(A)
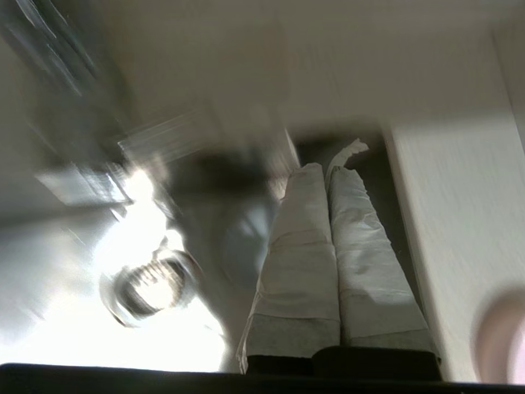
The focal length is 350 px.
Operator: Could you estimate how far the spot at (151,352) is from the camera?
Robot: Approximately 0.46 m
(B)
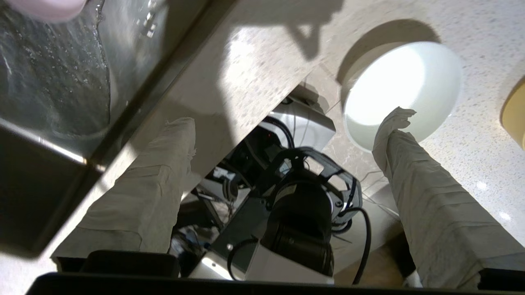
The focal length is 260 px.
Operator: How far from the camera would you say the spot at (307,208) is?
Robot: Approximately 0.35 m
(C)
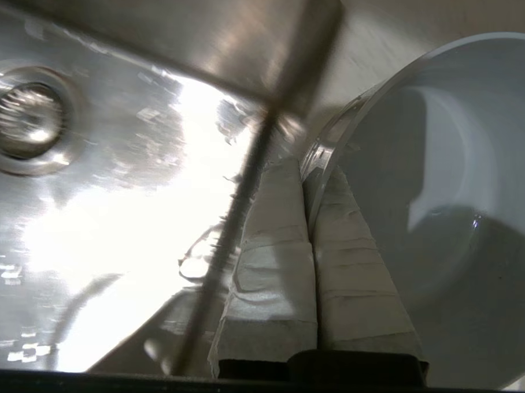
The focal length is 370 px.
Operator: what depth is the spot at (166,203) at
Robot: Approximately 0.42 m
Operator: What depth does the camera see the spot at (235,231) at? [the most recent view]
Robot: Approximately 0.42 m
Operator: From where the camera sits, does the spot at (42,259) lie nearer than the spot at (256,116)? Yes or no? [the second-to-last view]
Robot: No
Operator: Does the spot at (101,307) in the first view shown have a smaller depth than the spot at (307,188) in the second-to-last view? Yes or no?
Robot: No
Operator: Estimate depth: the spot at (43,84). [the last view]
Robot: Approximately 0.41 m
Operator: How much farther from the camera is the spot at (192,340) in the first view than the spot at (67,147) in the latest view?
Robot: 0.06 m
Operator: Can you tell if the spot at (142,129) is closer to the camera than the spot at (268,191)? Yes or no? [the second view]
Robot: Yes
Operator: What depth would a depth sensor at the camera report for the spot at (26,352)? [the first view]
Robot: Approximately 0.43 m
